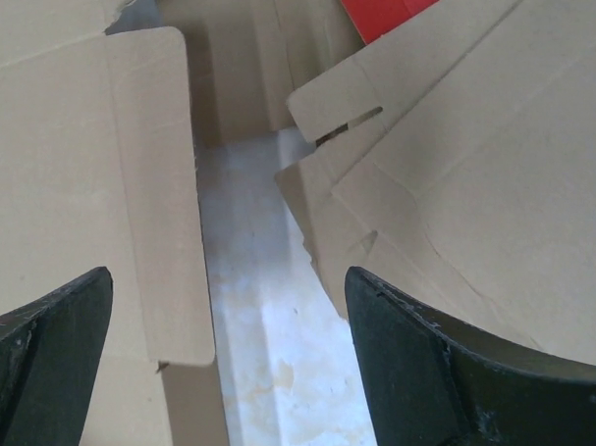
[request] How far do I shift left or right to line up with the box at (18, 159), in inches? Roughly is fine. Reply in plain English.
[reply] Taken left-right from the claw, the box at (18, 159) is located 5 inches to the left.
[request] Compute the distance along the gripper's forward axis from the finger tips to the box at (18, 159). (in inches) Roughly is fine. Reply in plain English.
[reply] The remaining forward travel before the fingers are even with the box at (18, 159) is 5 inches.
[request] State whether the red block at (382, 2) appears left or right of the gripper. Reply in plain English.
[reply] Aligning the TCP with the red block at (382, 2) requires a shift to the right.
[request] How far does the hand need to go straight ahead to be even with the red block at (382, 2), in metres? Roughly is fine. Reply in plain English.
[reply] The forward distance from the fingertips along the tool axis to the red block at (382, 2) is 0.11 metres.
